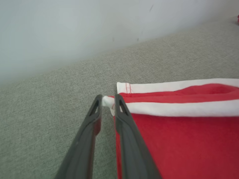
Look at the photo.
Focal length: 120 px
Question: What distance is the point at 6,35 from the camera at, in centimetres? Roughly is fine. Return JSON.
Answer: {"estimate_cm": 20}

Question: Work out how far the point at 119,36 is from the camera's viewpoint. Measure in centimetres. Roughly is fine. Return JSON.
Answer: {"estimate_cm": 34}

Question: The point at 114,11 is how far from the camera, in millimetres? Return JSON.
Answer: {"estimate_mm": 282}

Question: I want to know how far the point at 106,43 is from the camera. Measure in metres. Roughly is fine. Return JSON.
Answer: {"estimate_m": 0.33}

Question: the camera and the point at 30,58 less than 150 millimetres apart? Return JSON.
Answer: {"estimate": false}

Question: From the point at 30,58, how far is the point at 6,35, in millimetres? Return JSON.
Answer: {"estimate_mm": 59}

